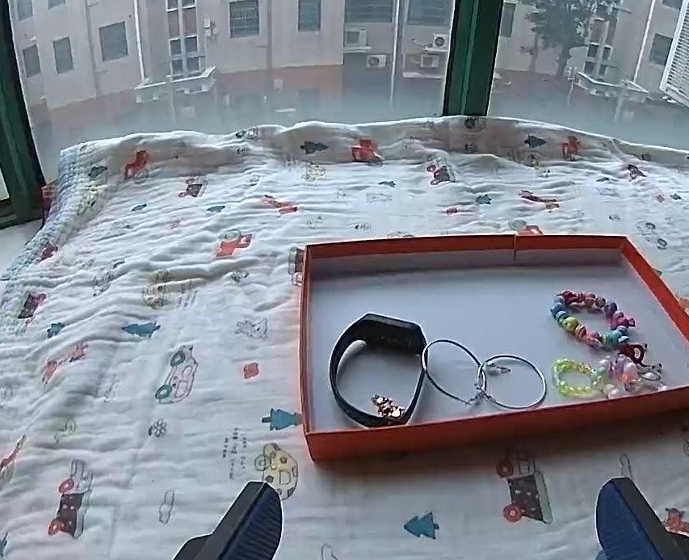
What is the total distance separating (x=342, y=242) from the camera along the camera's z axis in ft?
1.373

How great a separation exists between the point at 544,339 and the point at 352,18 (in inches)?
17.15

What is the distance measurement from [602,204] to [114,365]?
21.00 inches

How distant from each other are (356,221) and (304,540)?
31.6cm

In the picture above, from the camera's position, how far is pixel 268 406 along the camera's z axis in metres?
0.322

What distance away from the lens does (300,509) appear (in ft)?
0.853

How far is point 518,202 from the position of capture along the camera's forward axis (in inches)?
20.31

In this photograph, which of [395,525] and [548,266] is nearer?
[395,525]

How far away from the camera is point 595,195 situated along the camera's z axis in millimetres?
538

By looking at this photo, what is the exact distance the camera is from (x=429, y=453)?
0.934 ft

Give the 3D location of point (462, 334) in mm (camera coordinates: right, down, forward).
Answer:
(88, 41, 363)

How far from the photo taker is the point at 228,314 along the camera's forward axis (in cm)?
39.4

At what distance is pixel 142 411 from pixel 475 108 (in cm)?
50.0

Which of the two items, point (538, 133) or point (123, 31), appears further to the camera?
point (538, 133)

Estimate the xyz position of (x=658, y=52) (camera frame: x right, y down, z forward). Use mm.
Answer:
(426, -350, 559)

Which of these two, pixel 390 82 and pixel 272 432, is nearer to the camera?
pixel 272 432

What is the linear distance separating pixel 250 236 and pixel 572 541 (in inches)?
14.83

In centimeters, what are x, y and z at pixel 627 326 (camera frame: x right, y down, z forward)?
(22.6, 3.3, 35.3)

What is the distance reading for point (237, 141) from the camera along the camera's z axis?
584mm

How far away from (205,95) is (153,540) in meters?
0.513

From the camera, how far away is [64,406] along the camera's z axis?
322 mm

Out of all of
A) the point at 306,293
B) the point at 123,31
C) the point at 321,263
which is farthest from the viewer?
the point at 123,31

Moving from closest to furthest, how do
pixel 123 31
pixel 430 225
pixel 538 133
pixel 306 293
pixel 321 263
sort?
pixel 306 293
pixel 321 263
pixel 430 225
pixel 123 31
pixel 538 133
